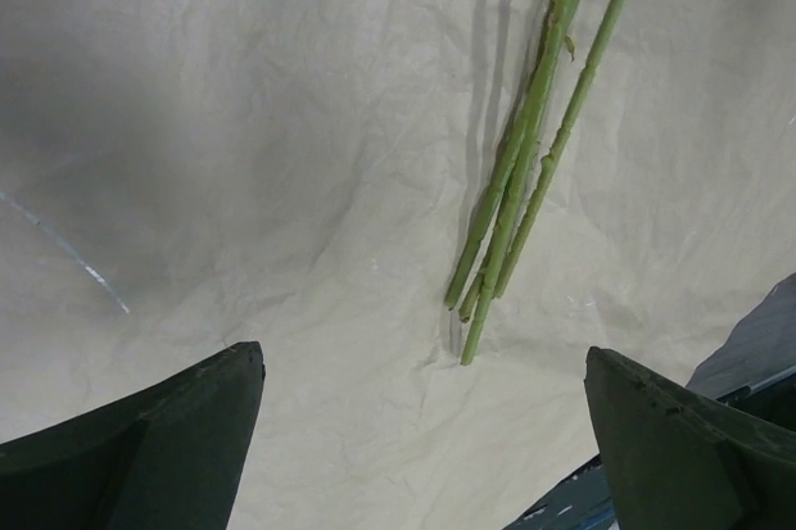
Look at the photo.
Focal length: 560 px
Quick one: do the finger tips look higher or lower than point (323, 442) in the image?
Higher.
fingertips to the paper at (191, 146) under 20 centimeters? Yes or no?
Yes.
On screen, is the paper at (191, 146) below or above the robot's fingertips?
Above.
